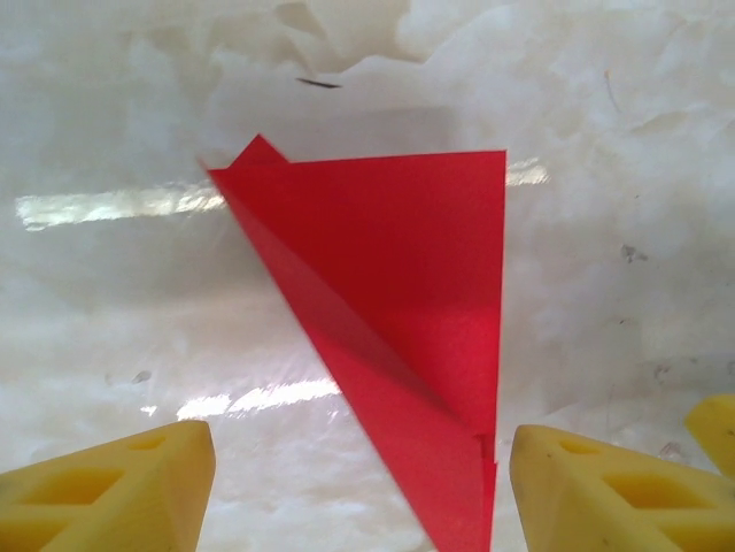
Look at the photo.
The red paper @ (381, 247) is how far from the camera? 14.2 cm
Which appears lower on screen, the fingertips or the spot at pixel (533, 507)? The spot at pixel (533, 507)
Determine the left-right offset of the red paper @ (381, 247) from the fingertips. 0.6 cm right
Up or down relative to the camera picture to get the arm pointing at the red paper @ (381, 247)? Up
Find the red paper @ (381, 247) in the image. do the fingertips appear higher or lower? Lower
